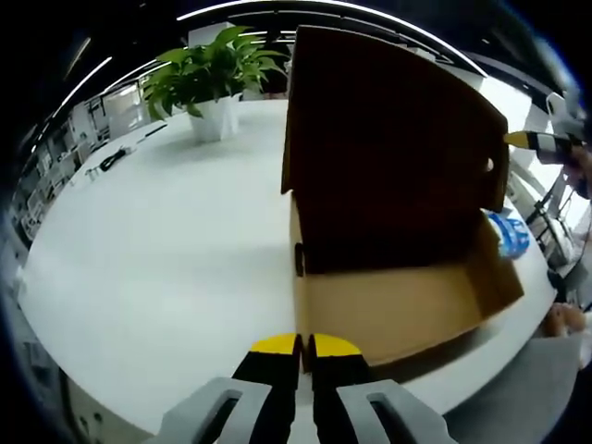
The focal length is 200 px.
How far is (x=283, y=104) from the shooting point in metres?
0.740

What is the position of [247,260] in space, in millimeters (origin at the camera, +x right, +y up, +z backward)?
(-74, -22, -237)

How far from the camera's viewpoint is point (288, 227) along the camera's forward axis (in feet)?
0.902

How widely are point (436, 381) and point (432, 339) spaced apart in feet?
0.201

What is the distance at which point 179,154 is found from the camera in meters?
0.407

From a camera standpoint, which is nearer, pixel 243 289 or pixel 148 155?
pixel 243 289

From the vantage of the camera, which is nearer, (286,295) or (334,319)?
(334,319)

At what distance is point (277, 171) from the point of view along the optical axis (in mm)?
360

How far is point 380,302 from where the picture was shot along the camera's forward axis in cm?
19.2

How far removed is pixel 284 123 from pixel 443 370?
0.710m

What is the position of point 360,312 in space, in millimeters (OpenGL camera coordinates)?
(55, -70, -186)

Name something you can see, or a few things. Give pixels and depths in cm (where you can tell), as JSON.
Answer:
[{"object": "blue-and-white soft-looking packet", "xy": [507, 233]}, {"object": "shoe box", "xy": [398, 305], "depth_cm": 19.1}, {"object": "white round table", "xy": [166, 250], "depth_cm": 23.3}]

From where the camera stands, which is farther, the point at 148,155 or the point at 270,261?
the point at 148,155

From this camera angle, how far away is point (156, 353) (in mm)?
148

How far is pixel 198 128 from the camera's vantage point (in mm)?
406

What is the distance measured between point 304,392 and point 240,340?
0.084m

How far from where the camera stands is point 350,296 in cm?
19.6

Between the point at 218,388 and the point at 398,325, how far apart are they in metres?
0.183
